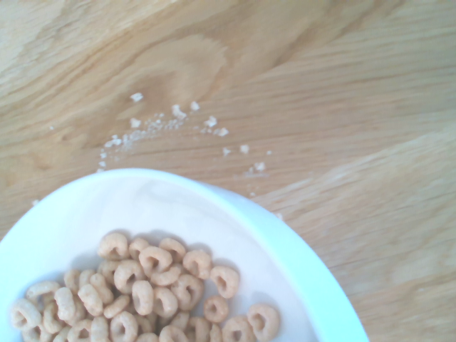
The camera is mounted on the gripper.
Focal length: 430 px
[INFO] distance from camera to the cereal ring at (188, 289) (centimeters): 17
